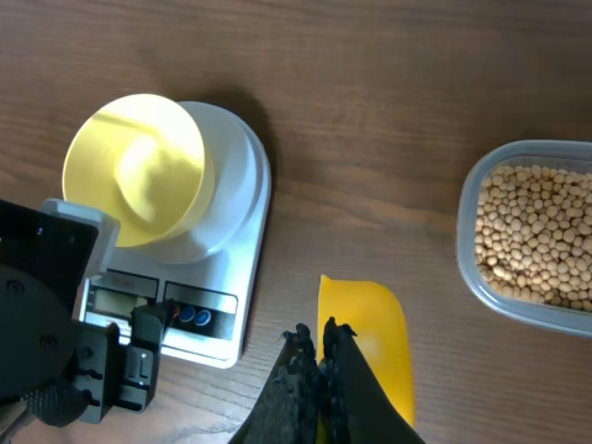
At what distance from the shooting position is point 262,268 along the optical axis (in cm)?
35.4

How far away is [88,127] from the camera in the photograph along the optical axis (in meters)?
0.316

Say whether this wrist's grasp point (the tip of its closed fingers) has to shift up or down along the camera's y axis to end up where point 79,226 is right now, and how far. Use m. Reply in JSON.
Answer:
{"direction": "up", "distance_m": 0.032}

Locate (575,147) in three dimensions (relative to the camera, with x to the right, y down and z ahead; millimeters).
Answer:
(180, -48, 249)

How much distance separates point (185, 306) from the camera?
0.342 metres

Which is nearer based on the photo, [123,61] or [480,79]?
[480,79]

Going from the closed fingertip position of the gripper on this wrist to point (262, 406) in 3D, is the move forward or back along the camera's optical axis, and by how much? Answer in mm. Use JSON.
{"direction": "back", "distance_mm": 27}

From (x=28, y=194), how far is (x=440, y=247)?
0.407m

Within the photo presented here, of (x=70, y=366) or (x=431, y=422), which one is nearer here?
(x=70, y=366)

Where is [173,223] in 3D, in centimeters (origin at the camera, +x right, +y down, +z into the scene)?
(-10.1, 0.1, 33.3)

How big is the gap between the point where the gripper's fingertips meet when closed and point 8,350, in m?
0.120

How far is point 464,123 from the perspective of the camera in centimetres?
34.0

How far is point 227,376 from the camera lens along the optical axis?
34.4 cm

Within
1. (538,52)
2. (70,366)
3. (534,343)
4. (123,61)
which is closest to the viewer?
(70,366)

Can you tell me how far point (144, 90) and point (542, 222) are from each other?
376 mm

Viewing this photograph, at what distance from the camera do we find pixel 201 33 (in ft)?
1.339

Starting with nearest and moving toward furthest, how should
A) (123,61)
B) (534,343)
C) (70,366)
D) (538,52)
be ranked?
1. (70,366)
2. (534,343)
3. (538,52)
4. (123,61)

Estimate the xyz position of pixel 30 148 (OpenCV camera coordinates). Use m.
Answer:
(-0.279, -0.077, 0.426)

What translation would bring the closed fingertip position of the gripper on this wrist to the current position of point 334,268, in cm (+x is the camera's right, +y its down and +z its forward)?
(3.1, 0.5, 24.7)

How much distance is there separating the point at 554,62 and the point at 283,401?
386 mm

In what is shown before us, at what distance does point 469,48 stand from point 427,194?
0.139m

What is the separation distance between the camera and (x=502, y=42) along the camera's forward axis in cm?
34.5

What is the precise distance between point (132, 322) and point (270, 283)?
0.121 meters

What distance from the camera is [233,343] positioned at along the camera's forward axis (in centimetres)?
33.1

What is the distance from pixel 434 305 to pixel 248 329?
15.8cm

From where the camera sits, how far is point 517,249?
265mm

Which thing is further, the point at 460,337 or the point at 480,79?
the point at 480,79
